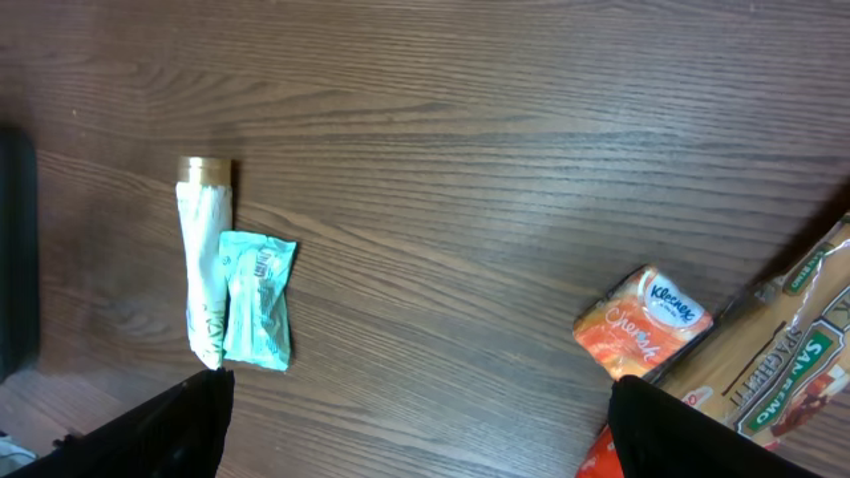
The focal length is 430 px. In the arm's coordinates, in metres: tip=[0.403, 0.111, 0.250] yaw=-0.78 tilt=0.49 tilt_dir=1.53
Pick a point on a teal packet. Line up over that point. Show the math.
Teal packet: pixel (255, 254)
Going straight down, the gripper lands at: (536, 260)
Gap right in the picture ~ -0.253 m
Gap up in the picture ~ -0.004 m
Picture right, in the arm's axes = (cos(yaw), sin(yaw)) = (cos(-0.78), sin(-0.78)) = (0.711, -0.703)
Picture up, in the arm's axes = (-sin(yaw), cos(yaw)) = (0.703, 0.711)
Move = gap right * picture right + gap up * picture up = -0.253 * (0.711, -0.703) + (-0.004) * (0.703, 0.711) = (-0.183, 0.175) m
New position = tip + move = (0.403, 0.111) + (-0.183, 0.175) = (0.220, 0.286) m
Distance to move = sqrt((-0.183)**2 + 0.175**2) = 0.253 m
Lined up to begin with (within 0.02 m)? 0.253 >= 0.02, so no
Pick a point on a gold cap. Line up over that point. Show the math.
Gold cap: pixel (205, 171)
Going straight down, the gripper lands at: (536, 260)
Gap right in the picture ~ -0.299 m
Gap up in the picture ~ 0.073 m
Picture right, in the arm's axes = (cos(yaw), sin(yaw)) = (cos(-0.78), sin(-0.78)) = (0.711, -0.703)
Picture up, in the arm's axes = (-sin(yaw), cos(yaw)) = (0.703, 0.711)
Move = gap right * picture right + gap up * picture up = -0.299 * (0.711, -0.703) + 0.073 * (0.703, 0.711) = (-0.161, 0.262) m
New position = tip + move = (0.403, 0.111) + (-0.161, 0.262) = (0.242, 0.373) m
Distance to move = sqrt((-0.161)**2 + 0.262**2) = 0.308 m
Lined up to begin with (within 0.02 m)? 0.308 >= 0.02, so no
